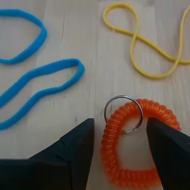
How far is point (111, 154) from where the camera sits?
3.76 inches

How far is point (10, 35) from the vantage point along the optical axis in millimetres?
138

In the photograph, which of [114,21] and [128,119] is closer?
[128,119]

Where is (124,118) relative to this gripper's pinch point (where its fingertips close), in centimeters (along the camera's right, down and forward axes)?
(0.1, -0.6, -0.6)

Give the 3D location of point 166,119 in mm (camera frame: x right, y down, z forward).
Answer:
(42, 14, 99)

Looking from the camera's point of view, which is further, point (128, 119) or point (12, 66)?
point (12, 66)

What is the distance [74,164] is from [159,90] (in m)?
0.076

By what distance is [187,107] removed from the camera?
4.17 inches

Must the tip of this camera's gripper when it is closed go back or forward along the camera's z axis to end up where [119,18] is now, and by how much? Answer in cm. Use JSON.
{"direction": "forward", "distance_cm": 2.4}

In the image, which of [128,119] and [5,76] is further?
[5,76]

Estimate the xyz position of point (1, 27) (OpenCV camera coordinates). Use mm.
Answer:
(-75, -54, 141)

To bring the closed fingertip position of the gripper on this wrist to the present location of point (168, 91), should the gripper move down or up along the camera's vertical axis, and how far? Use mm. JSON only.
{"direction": "up", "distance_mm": 23}

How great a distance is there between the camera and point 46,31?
13.5 centimetres

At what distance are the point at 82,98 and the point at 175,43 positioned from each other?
7.9 cm

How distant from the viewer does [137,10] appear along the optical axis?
13.3 cm

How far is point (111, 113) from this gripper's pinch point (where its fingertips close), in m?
0.010

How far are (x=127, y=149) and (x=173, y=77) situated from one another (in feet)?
0.189

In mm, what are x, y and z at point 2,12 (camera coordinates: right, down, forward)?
(-75, -67, 144)

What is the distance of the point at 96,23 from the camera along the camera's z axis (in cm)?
13.3

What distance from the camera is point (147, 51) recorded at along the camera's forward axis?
0.121m

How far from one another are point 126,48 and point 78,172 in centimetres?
9.0

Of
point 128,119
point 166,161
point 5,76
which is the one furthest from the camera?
point 5,76

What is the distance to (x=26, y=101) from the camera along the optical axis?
11.9 cm

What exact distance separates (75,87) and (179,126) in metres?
0.071

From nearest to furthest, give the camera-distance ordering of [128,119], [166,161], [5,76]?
[166,161], [128,119], [5,76]

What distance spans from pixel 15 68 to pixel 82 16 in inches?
2.58

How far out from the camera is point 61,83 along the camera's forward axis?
0.120 m
